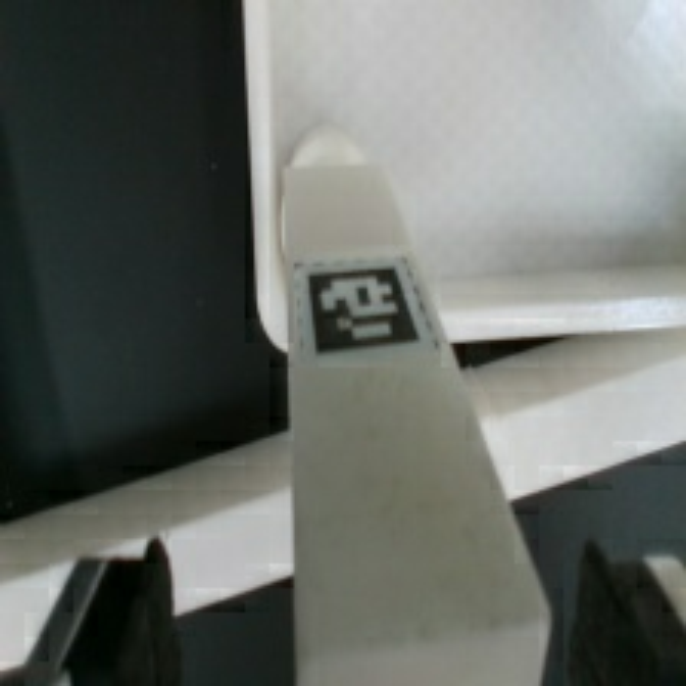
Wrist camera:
Quick one: depth of the point at (16,463)?
A: 33 mm
B: 199 mm
C: 110 mm
D: 60 mm
-> B
How far is the point at (356,84) from me, looking through this camera?
A: 109 mm
B: 181 mm
-> B
From this vantage point, how far off is the point at (212,421)?
A: 92 mm
B: 202 mm
-> B
